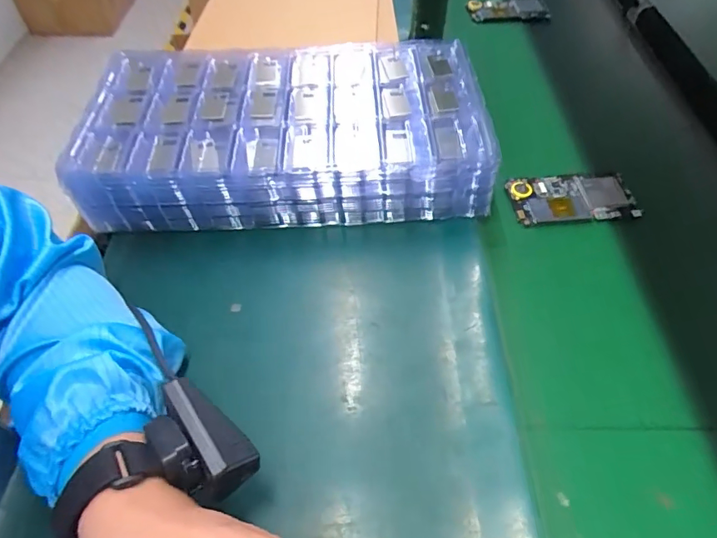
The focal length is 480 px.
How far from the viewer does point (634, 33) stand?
2.450 feet

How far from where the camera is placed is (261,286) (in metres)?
0.438

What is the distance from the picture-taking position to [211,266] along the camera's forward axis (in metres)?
0.462

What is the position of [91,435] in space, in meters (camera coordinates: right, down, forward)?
(-0.146, 0.091, 0.263)

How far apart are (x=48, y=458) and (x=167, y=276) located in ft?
0.683

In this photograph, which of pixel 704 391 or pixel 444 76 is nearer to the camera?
pixel 704 391

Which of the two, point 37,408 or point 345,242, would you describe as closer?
point 37,408

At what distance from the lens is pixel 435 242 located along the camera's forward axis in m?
0.463

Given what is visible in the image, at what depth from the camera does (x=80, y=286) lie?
0.355 meters

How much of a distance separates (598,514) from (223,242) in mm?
380

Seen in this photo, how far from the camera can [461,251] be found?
0.452 metres

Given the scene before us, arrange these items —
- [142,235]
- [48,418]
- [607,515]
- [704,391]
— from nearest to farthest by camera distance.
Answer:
[48,418] → [607,515] → [704,391] → [142,235]

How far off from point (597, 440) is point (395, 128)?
315 mm

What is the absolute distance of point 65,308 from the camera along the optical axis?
331 mm

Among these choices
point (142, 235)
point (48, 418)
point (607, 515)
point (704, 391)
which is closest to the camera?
point (48, 418)

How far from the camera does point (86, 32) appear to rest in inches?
90.08

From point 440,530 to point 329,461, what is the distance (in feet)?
0.278

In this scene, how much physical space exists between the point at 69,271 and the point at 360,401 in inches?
9.33

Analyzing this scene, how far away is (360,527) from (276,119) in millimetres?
364

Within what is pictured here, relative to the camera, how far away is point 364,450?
34.2 cm

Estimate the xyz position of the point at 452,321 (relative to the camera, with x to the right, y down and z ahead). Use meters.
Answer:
(0.078, 0.043, 0.400)

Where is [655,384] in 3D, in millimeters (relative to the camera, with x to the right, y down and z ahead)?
(234, 91, 380)

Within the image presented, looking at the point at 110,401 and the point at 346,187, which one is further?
the point at 346,187
